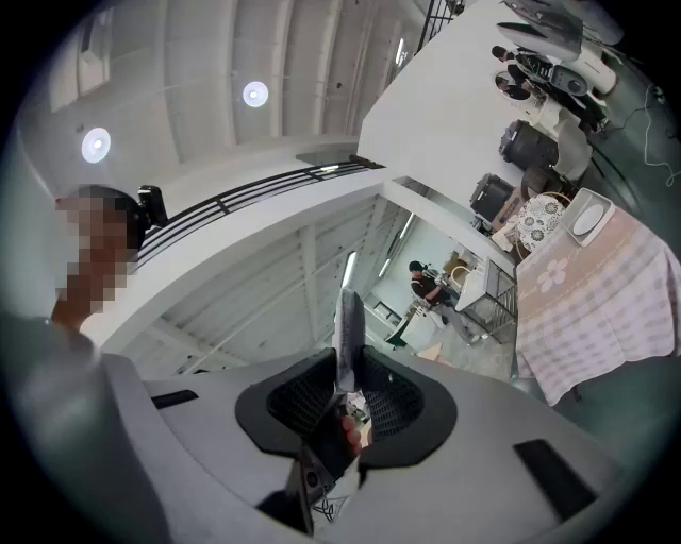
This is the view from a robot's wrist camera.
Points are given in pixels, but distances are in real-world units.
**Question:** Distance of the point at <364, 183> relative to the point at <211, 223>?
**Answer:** 1.90 meters

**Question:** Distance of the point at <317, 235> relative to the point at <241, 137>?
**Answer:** 3.69 meters

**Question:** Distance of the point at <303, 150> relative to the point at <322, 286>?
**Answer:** 3.43 meters

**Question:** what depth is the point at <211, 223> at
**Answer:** 1.15 meters

